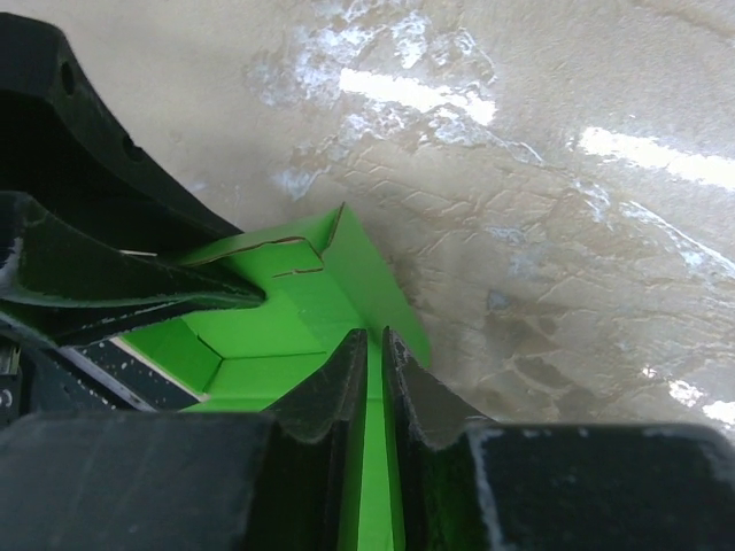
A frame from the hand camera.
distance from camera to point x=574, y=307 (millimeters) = 169
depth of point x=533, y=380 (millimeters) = 179
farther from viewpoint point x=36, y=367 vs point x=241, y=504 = point x=36, y=367
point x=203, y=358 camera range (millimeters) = 234
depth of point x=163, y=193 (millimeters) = 151
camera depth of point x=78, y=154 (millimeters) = 120
